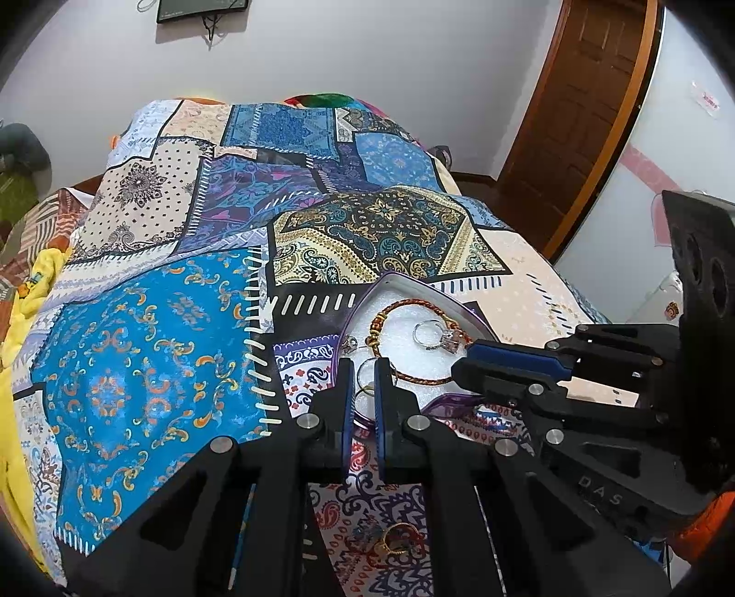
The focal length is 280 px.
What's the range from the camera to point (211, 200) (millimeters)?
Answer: 375 mm.
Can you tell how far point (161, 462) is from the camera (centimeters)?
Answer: 10.0 cm.
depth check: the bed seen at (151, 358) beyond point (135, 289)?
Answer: Nope.
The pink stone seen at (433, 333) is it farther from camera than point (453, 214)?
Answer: Nope.
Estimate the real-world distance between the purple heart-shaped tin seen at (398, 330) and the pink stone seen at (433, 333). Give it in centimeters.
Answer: 2.3 cm.
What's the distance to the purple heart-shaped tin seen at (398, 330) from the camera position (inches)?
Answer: 6.7 in.
